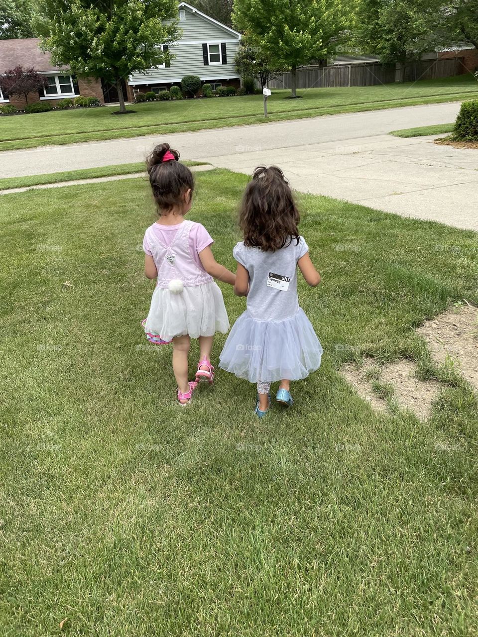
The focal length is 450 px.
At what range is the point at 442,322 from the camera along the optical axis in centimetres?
335

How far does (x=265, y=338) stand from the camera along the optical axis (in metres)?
2.42

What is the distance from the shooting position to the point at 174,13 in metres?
25.5

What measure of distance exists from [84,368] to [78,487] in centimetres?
118

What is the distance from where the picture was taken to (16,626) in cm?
160

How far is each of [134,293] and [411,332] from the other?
8.19 feet

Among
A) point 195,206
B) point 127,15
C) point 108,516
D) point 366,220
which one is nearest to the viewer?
point 108,516

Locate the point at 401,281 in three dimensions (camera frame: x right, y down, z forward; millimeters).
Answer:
(1392, -318, 3859)

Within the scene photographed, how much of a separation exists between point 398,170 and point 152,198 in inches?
266

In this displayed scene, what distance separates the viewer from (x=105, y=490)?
2139mm

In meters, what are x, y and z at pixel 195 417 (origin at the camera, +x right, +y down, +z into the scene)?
(-0.25, 0.57, 2.62)

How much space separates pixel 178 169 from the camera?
2330mm

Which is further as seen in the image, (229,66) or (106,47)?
(229,66)

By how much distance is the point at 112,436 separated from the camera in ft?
8.18

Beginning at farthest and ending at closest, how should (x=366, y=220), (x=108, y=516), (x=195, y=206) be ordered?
1. (x=195, y=206)
2. (x=366, y=220)
3. (x=108, y=516)

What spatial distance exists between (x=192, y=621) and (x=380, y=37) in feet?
148

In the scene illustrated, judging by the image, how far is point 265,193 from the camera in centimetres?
214

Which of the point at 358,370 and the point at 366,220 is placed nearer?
the point at 358,370

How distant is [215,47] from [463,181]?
114 ft

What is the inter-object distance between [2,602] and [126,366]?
1693 mm

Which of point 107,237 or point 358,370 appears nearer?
point 358,370

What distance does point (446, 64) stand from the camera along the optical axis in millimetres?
38062

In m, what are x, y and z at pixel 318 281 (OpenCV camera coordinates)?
(0.41, -0.19, 2.31)
